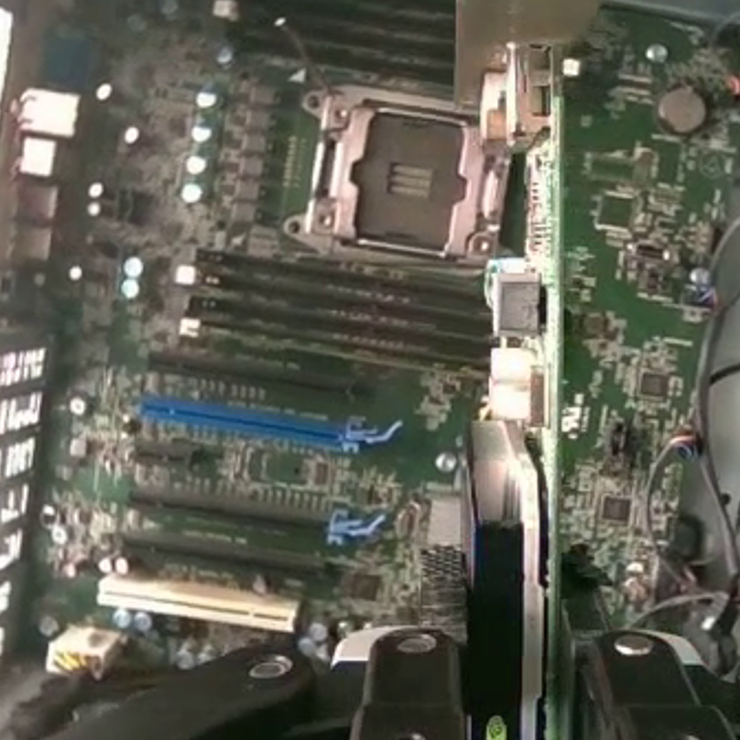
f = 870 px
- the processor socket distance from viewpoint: 383 mm
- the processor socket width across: 83 mm
